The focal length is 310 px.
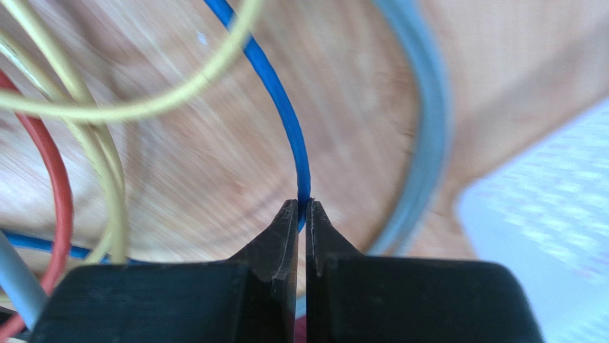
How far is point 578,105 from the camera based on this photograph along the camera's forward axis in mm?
207

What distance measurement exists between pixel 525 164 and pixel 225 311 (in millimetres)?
258

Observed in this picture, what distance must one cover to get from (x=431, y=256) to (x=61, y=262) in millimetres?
262

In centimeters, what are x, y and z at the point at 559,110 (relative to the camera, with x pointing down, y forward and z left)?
(-4.0, 20.5, -17.5)

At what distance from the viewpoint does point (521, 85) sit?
186 mm

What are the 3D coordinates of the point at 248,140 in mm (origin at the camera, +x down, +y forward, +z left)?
(-16, 161, 28)

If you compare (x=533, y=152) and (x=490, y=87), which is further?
(x=533, y=152)

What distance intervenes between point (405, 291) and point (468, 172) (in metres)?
0.215

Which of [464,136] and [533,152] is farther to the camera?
[533,152]

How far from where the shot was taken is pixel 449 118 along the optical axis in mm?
186

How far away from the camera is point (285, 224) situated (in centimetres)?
10.6

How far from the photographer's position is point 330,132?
170mm

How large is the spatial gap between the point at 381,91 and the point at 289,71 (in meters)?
0.052

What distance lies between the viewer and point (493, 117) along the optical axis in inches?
7.67

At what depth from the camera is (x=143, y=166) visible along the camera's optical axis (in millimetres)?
155

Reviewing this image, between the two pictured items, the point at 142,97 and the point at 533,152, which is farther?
the point at 533,152

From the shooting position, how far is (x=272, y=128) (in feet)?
0.527

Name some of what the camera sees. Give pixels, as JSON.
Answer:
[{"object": "thin blue cable", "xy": [286, 114]}]
